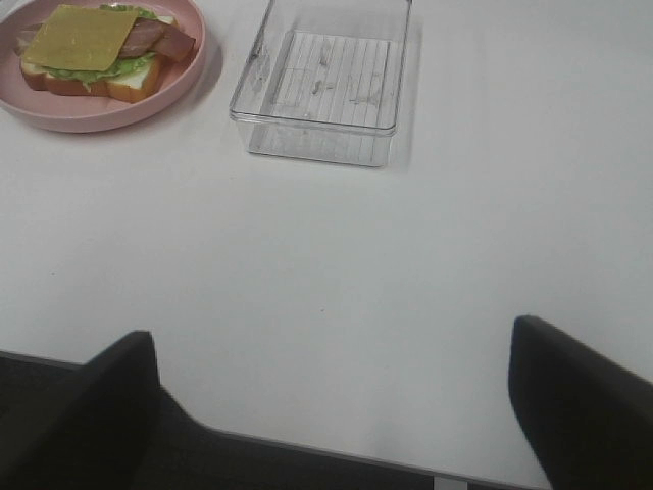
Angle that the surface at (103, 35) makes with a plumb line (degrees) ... 88
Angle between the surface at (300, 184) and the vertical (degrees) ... 90
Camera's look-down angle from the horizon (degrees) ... 58
